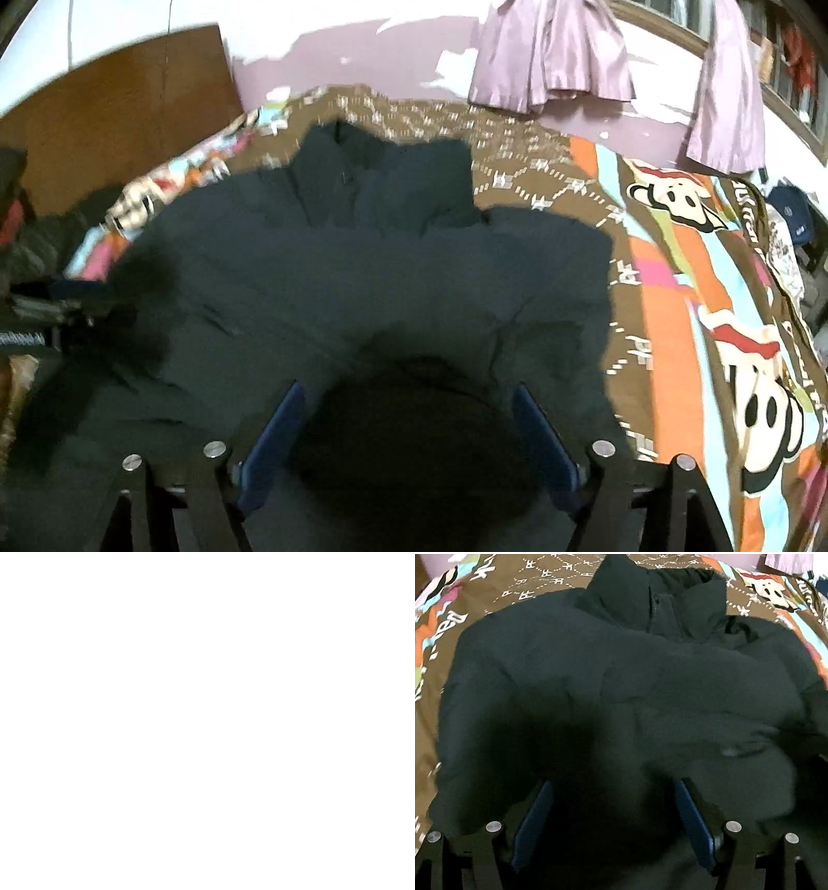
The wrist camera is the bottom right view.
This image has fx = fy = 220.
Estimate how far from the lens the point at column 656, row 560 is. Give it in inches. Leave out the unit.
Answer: 22.0
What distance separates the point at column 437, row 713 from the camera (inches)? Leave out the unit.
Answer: 7.0
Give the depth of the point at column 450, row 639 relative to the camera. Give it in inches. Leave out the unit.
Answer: 10.6
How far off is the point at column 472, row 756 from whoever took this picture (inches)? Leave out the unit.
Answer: 4.6
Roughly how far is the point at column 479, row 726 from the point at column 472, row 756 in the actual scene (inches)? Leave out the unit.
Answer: 0.9
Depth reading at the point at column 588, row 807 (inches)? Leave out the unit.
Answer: 4.6
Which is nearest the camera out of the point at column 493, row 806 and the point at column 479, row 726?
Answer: point at column 493, row 806
